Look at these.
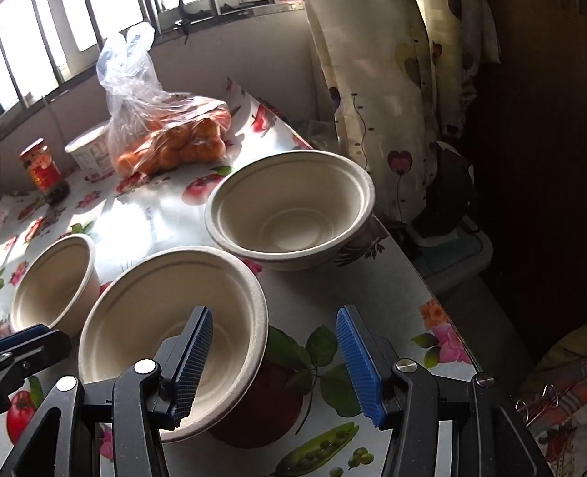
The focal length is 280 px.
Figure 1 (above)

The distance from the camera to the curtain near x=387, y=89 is 14.4 inches.
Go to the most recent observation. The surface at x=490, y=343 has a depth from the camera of 28.8 inches.
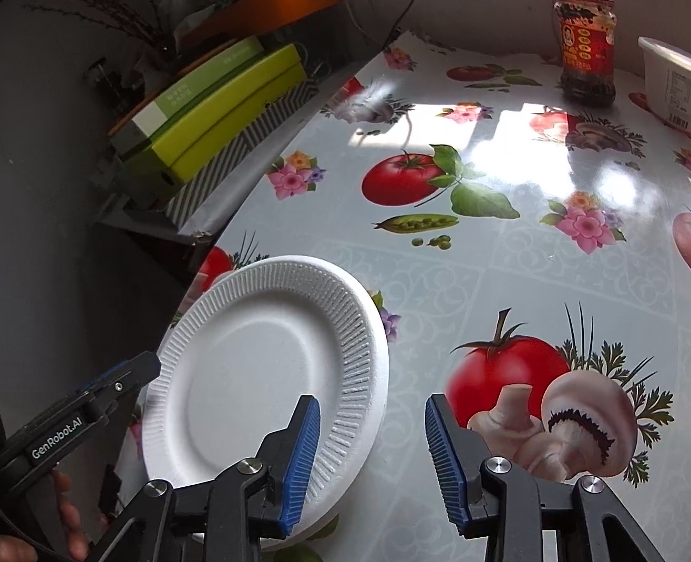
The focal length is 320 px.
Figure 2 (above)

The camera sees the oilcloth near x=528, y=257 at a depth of 6.5 inches.
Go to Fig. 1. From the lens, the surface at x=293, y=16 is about 20.1 inches away.
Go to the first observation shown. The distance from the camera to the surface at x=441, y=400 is 2.6 inches.
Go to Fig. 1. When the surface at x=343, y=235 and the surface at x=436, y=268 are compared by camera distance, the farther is the surface at x=436, y=268.
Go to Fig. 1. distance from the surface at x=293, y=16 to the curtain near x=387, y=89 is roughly 14.2 inches
